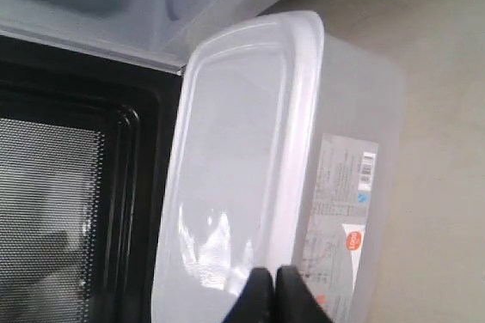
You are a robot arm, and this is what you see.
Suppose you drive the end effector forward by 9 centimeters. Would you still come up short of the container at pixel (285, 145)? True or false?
false
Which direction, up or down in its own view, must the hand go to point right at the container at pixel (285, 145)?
up
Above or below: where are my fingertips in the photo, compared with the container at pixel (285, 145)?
below
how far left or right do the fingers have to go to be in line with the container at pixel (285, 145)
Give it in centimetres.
right 0.6 centimeters
